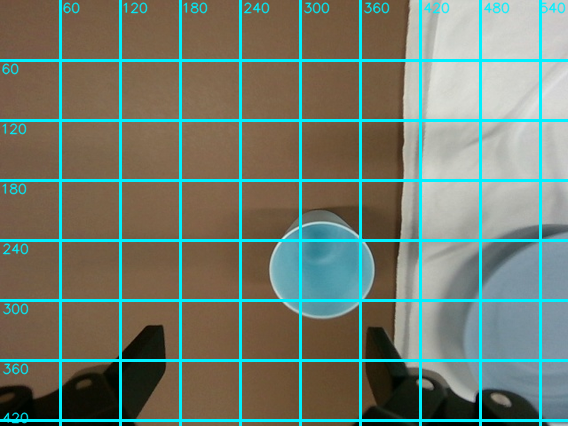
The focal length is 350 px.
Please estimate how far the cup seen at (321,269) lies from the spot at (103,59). around 272 mm
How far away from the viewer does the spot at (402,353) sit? around 352 mm
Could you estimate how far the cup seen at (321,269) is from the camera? around 326 mm
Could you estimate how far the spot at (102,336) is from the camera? around 361 mm
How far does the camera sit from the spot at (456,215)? around 316 mm
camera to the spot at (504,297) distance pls around 327 mm
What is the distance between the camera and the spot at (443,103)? around 295 mm
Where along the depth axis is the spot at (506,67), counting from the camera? around 287 mm
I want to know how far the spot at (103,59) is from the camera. around 300 mm
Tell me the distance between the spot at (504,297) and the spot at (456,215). around 95 mm
